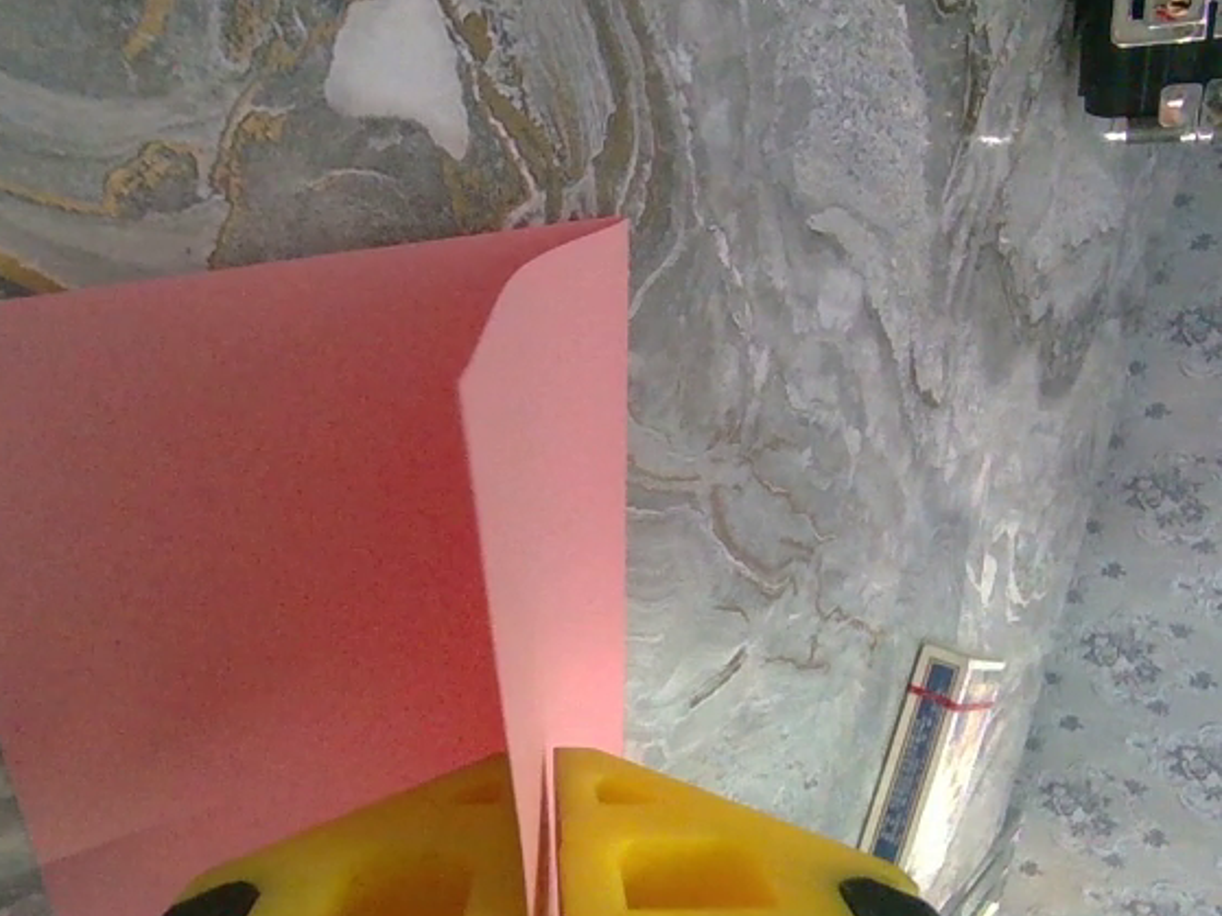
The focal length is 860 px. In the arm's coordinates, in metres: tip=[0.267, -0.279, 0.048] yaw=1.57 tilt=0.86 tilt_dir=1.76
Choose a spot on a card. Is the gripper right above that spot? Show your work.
Card: at (927, 746)
Going straight down, the gripper lands at: (402, 715)
Gap right in the image ~ 0.235 m
Gap up in the image ~ -0.128 m
Image right, in the arm's axes = (cos(yaw), sin(yaw)) = (cos(1.57), sin(1.57)) = (0.001, 1.000)
Image up, in the arm's axes = (-sin(yaw), cos(yaw)) = (-1.000, 0.001)
Move = gap right * image right + gap up * image up = 0.235 * (0.001, 1.000) + (-0.128) * (-1.000, 0.001) = (0.128, 0.235) m
New position = tip + move = (0.267, -0.279) + (0.128, 0.235) = (0.395, -0.044) m
Length of the move = sqrt(0.128**2 + 0.235**2) = 0.268 m
Lined up (within 0.02 m)? 0.268 >= 0.02, so no
